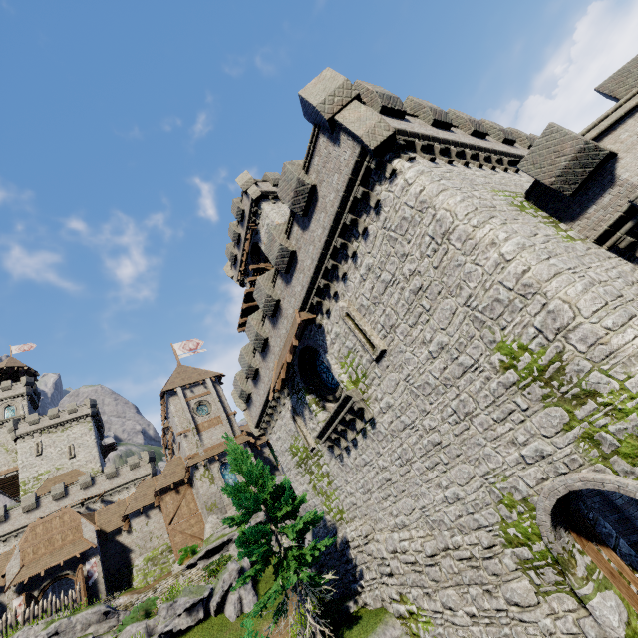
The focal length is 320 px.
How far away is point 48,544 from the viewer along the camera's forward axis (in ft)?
96.0

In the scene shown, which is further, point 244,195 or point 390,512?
point 244,195

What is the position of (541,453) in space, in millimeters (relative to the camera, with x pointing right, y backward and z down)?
(5484, -7852, 3300)

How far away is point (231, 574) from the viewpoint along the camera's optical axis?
68.3ft

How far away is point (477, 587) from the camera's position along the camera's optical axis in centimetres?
982

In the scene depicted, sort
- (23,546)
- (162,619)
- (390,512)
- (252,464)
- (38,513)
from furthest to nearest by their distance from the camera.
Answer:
(38,513) > (23,546) > (162,619) > (252,464) > (390,512)

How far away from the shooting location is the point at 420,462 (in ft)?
36.7

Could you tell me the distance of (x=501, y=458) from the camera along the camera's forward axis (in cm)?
871

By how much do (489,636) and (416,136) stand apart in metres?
15.7

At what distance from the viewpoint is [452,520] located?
10555 millimetres

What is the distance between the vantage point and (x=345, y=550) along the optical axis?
51.5ft

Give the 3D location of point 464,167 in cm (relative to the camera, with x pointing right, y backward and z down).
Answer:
(509, -1119, -530)

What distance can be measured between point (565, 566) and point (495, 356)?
5283 millimetres

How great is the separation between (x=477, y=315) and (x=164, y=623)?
24163 millimetres

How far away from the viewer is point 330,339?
14094 millimetres

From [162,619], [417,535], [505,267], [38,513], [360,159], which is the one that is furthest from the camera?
[38,513]

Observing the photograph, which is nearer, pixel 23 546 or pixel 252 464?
pixel 252 464

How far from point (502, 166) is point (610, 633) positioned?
14.5 meters

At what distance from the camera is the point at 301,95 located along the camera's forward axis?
431 inches

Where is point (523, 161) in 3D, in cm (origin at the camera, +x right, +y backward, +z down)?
(644, -1003, -494)

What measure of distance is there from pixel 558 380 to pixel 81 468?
64838mm

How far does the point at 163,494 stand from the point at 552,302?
1460 inches

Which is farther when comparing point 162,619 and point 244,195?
point 244,195
